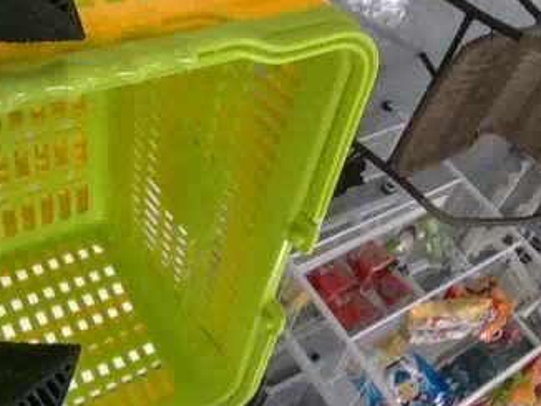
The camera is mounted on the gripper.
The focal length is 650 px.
Determine whether the spot at pixel (x=188, y=87) is positioned farther from the camera than the spot at pixel (x=478, y=181).
[1] No
[2] Yes
1
Has the spot at pixel (x=362, y=216) got more than 5 m of space between it and the camera?
[1] Yes
[2] No
2
Depth to the spot at pixel (x=170, y=269), please.
[1] 0.50 m
[2] 0.31 m
[3] 0.80 m
[4] 1.28 m
1
How far from the camera would you say the spot at pixel (x=508, y=151) is?
[1] 3.30 m
[2] 6.28 m
[3] 11.96 m
[4] 1.74 m
1
how far is it the spot at pixel (x=188, y=87) to the spot at pixel (x=478, y=181)
[1] 6.87 m
[2] 3.20 m
[3] 31.63 m
[4] 14.74 m
2
Estimate how far from the lens the spot at pixel (x=29, y=328) is.
[1] 0.28 m
[2] 0.50 m
2
How far is the spot at pixel (x=362, y=216) from the spot at pixel (x=508, y=151)?
[1] 0.59 m
[2] 0.30 m
[3] 0.15 m
[4] 1.15 m
4
Determine the distance from the spot at pixel (x=170, y=269) to the spot at pixel (x=286, y=386).
[1] 3.44 m
[2] 6.57 m
1
